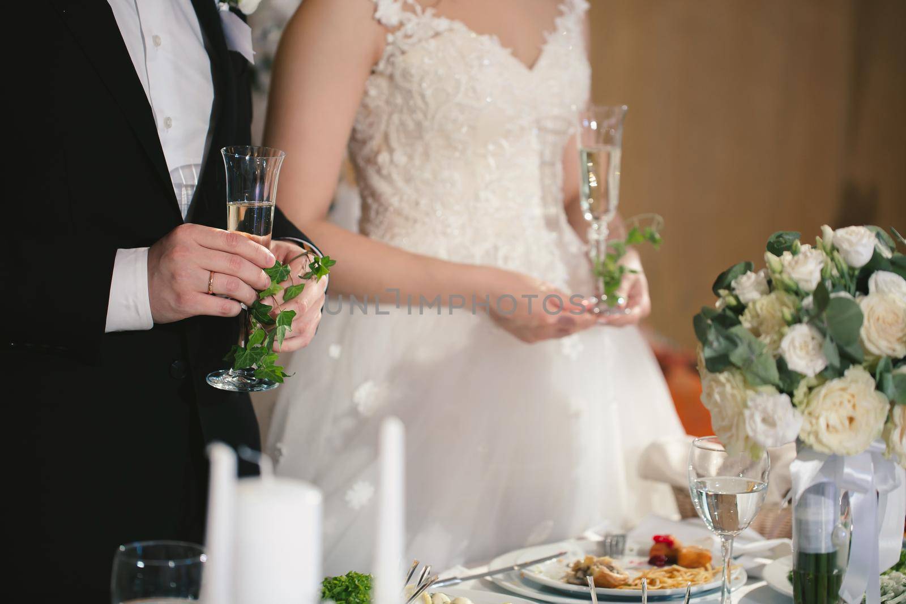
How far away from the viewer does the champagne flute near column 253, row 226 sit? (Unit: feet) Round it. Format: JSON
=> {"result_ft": 4}
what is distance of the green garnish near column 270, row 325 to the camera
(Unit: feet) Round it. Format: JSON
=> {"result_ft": 4}
